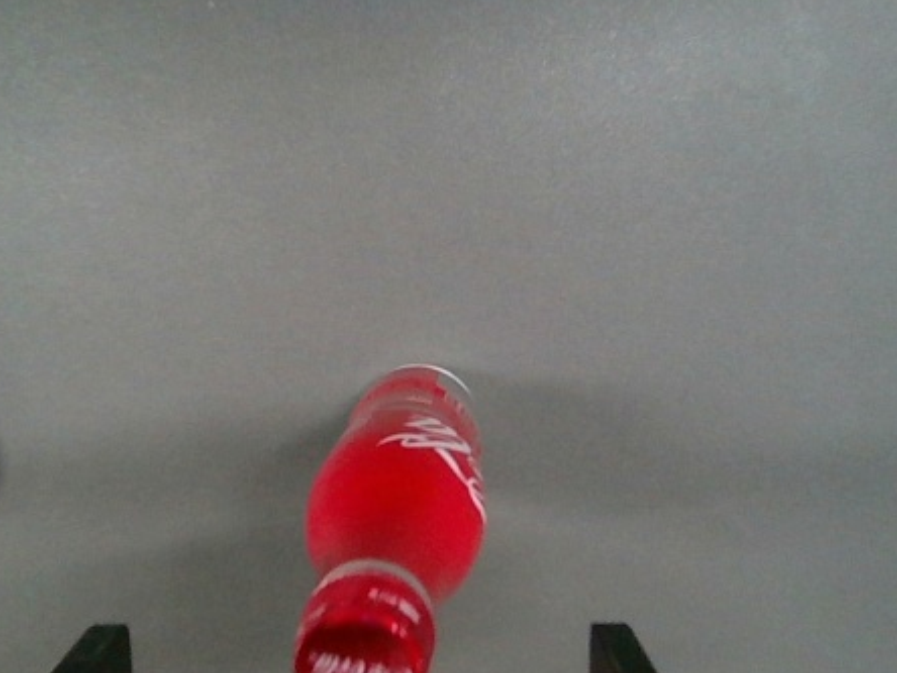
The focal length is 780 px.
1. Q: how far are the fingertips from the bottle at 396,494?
0.049 m
